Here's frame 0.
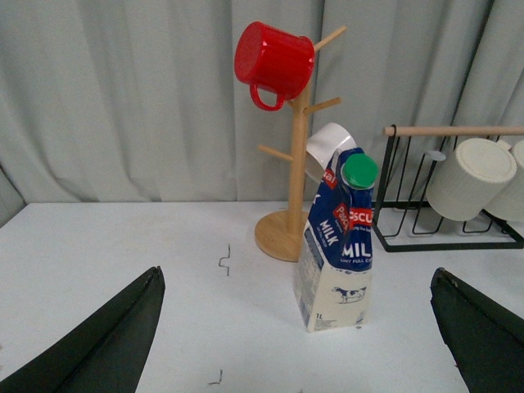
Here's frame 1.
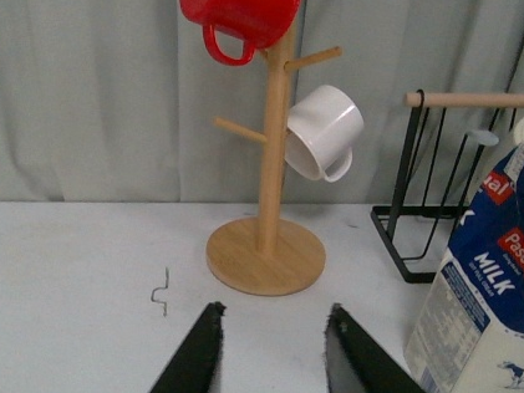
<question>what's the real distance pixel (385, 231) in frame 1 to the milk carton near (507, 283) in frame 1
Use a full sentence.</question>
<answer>Pixel (385, 231) in frame 1 and the milk carton near (507, 283) in frame 1 sit about 0.250 m from each other.</answer>
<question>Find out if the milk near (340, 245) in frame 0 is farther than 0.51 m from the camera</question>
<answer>No.</answer>
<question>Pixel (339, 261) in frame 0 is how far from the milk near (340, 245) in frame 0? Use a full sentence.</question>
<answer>The distance of the milk near (340, 245) in frame 0 from pixel (339, 261) in frame 0 is about 0.015 m.</answer>
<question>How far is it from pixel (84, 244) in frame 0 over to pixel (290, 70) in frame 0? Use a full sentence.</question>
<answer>Measured point to point, pixel (84, 244) in frame 0 and pixel (290, 70) in frame 0 are 0.408 m apart.</answer>
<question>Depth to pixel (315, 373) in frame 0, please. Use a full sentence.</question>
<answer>Pixel (315, 373) in frame 0 lies at roughly 0.334 m from the camera.</answer>
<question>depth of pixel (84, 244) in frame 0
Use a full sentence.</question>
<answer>Measured from the camera, pixel (84, 244) in frame 0 is 0.514 m away.</answer>
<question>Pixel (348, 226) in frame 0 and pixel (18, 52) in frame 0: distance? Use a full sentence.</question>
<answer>A string stretched from pixel (348, 226) in frame 0 to pixel (18, 52) in frame 0 would measure 0.503 m.</answer>
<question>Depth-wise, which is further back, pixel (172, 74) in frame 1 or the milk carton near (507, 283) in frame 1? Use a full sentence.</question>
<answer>Between pixel (172, 74) in frame 1 and the milk carton near (507, 283) in frame 1, the greater distance from the camera belongs to pixel (172, 74) in frame 1.</answer>
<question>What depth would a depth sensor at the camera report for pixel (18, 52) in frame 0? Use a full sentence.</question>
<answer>The distance from the camera to pixel (18, 52) in frame 0 is 0.452 m.</answer>
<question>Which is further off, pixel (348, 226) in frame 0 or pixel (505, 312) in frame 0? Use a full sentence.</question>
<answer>Between pixel (505, 312) in frame 0 and pixel (348, 226) in frame 0, the one that lies farther from the camera is pixel (348, 226) in frame 0.</answer>
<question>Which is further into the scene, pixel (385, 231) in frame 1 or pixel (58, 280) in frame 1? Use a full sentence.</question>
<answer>Of the two, pixel (385, 231) in frame 1 and pixel (58, 280) in frame 1, the farther is pixel (385, 231) in frame 1.</answer>
